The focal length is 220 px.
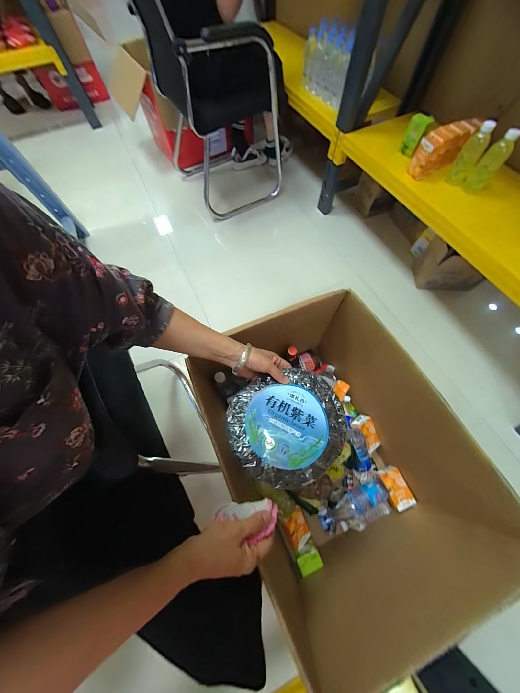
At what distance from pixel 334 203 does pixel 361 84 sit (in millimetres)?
436

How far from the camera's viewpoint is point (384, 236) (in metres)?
1.274

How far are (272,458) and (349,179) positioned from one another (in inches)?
53.47

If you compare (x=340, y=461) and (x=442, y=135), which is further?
(x=442, y=135)

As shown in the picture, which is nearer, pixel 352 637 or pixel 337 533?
pixel 352 637

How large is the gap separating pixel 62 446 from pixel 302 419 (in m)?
0.319

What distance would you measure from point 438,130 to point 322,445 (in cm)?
109.1

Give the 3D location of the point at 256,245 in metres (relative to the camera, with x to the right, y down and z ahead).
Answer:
(-0.029, -0.796, 1.744)

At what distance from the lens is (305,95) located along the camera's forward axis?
1.095 meters

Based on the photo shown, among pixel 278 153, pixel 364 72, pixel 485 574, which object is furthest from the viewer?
pixel 278 153

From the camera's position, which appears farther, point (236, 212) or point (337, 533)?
point (236, 212)

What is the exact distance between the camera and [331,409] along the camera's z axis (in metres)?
0.411

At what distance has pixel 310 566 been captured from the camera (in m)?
0.611

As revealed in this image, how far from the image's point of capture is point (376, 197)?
1153 millimetres

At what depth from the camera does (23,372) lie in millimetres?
176

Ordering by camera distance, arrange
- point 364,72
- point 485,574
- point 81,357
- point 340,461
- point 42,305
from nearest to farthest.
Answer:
point 42,305, point 81,357, point 485,574, point 340,461, point 364,72

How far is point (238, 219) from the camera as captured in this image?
148.7 cm

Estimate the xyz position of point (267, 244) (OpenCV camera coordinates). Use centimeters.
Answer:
(6.0, -77.3, 168.2)

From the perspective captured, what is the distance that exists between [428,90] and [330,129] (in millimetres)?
433

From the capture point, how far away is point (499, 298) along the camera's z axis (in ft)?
3.258

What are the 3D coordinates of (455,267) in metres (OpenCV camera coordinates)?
(0.796, -0.323, 0.901)

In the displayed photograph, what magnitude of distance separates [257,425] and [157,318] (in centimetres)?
24.1

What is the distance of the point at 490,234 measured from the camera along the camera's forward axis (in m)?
0.761
